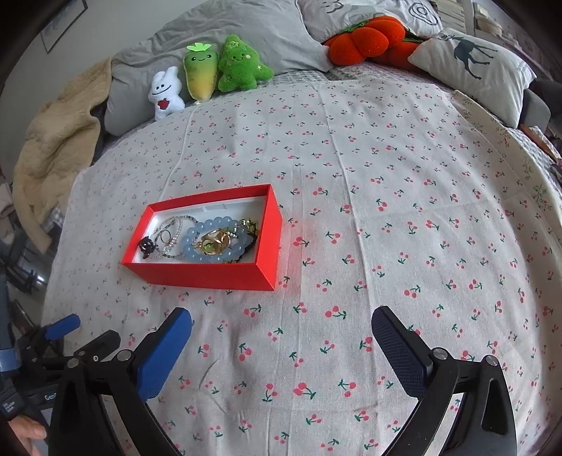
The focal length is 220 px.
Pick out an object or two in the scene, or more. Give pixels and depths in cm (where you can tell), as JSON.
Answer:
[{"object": "deer pillow", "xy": [474, 61]}, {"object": "silver chain", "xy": [170, 224]}, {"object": "red open box", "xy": [197, 275], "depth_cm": 20.0}, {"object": "blue bead bracelet", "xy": [210, 224]}, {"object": "beige blanket", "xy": [52, 147]}, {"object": "black ornament", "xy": [146, 244], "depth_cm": 21.6}]

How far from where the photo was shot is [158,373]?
2.57 inches

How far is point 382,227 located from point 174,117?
0.539 m

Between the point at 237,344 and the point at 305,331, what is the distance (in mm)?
66

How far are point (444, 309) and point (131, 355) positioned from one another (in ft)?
0.778

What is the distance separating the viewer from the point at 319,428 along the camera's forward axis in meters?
0.128

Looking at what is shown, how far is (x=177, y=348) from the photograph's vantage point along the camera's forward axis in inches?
3.41

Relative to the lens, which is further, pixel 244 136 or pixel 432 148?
pixel 244 136

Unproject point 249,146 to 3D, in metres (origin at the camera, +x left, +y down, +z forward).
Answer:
(0.056, -0.175, 0.345)

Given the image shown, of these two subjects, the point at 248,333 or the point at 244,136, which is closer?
the point at 248,333

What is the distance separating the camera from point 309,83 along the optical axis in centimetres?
39.7

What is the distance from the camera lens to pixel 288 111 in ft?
1.184

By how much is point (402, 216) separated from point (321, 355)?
0.578ft

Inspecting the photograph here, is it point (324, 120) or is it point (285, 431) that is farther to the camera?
point (324, 120)

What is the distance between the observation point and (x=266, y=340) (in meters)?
0.186

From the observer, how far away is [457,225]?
197 mm

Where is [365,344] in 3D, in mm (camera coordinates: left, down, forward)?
(-73, 86, 166)

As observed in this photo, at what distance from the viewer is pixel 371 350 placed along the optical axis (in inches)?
6.39
